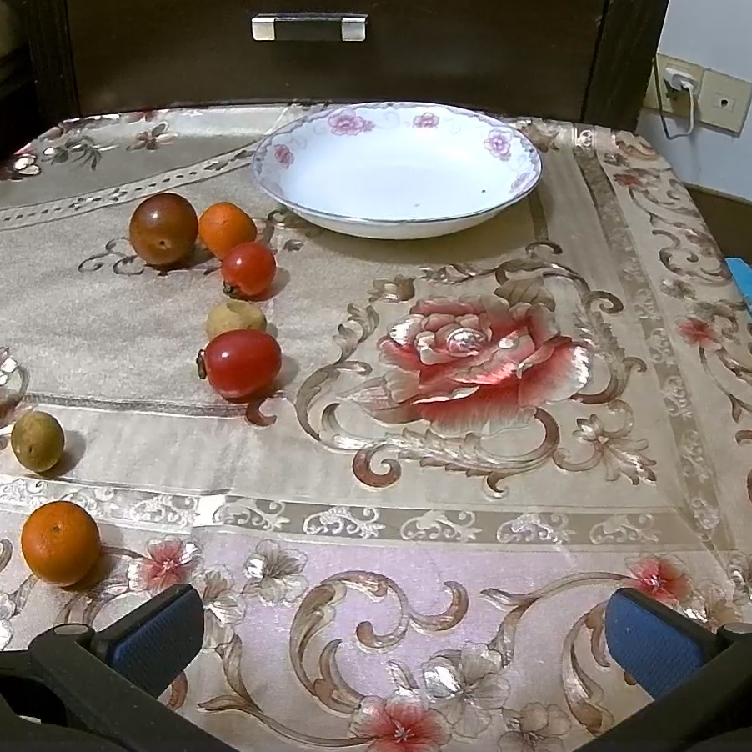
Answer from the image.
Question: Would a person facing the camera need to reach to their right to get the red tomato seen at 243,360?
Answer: Yes

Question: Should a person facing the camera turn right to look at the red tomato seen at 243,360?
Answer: Yes

